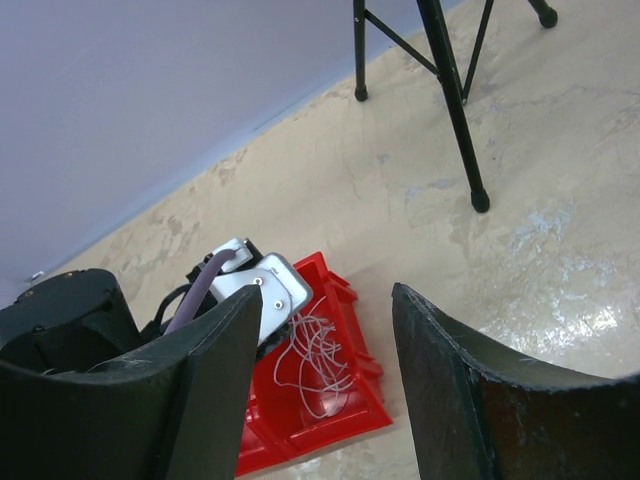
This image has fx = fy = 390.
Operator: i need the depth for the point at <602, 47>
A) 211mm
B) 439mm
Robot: B
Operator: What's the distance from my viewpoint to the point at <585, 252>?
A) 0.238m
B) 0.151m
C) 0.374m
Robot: C
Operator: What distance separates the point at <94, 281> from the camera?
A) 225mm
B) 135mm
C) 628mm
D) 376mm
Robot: A
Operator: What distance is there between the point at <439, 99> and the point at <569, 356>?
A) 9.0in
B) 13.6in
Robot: B
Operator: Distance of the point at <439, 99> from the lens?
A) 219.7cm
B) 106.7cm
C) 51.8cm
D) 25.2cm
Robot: C
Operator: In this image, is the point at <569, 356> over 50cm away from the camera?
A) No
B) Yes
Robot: A
